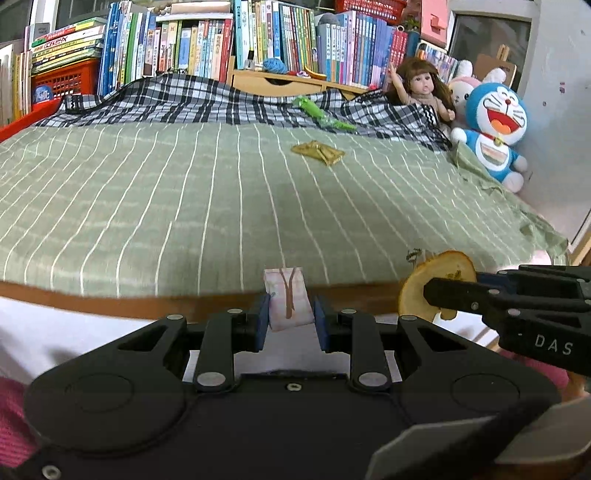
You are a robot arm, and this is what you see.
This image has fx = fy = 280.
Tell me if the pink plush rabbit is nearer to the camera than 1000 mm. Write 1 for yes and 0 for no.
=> 1
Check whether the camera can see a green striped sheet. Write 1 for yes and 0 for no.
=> 1
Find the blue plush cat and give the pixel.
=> x=491, y=129
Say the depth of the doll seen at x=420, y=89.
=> That's 601 mm.
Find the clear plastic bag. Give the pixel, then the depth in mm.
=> I can't find the clear plastic bag in this picture.
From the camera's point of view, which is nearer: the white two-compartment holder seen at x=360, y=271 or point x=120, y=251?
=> I can't spot any white two-compartment holder.
